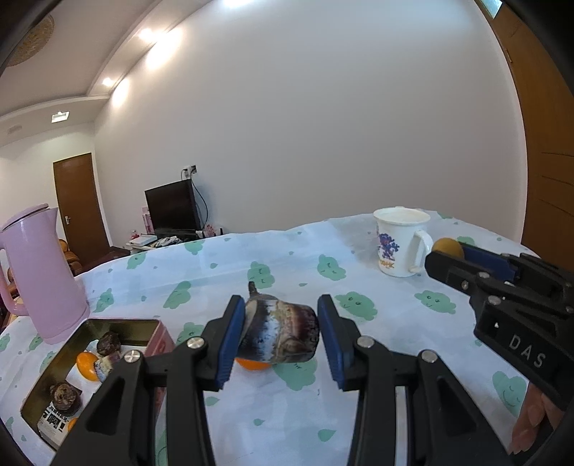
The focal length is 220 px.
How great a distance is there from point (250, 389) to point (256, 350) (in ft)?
0.348

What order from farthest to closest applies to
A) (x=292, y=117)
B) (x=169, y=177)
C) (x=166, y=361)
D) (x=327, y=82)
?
(x=169, y=177)
(x=292, y=117)
(x=327, y=82)
(x=166, y=361)

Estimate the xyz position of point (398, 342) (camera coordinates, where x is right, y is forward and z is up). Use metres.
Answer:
(0.125, 0.195, -0.104)

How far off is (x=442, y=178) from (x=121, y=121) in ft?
11.568

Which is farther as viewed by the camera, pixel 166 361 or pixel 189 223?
pixel 189 223

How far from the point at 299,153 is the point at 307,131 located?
15.2 centimetres

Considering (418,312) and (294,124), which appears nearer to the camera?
(418,312)

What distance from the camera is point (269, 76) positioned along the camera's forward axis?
1.139 m

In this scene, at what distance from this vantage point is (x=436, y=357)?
59mm

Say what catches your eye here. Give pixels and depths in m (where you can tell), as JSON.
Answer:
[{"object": "open metal tin", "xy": [47, 380]}, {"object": "dark purple-and-white fruit", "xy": [283, 333], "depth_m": 0.104}]

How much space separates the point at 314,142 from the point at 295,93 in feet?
1.156

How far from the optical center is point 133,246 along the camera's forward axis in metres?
1.915

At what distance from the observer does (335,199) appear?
127.2cm

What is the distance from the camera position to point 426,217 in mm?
293

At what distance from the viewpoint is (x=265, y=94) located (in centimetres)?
120.1

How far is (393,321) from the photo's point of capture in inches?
8.97

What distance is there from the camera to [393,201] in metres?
1.118

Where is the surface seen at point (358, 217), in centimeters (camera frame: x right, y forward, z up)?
(16.2, 44.1, 5.9)
